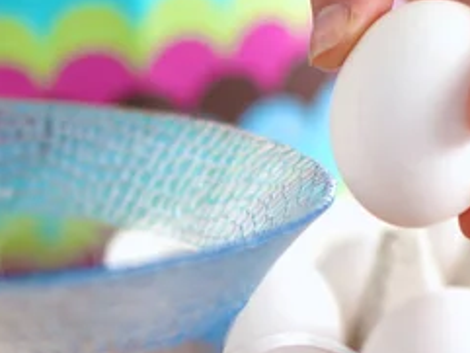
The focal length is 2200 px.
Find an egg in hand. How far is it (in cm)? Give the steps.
Position in the image: (414, 114)
Endpoints: (400, 225), (428, 0)
Size in pixels = sqrt((428 - 400)^2 + (225 - 0)^2) = 227 px
Real size ≈ 5.7 cm
Distance = focal length * real size / size in pixels = 2200 * 5.7 / 227 = 55.2 cm
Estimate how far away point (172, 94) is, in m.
0.75
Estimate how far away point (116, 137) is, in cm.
66.2
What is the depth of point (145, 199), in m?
0.66
